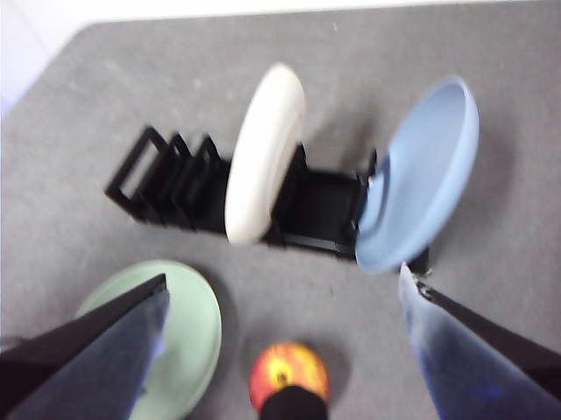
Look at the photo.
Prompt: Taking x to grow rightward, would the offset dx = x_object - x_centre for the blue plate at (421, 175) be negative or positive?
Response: positive

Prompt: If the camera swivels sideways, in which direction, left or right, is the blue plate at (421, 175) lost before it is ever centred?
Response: left

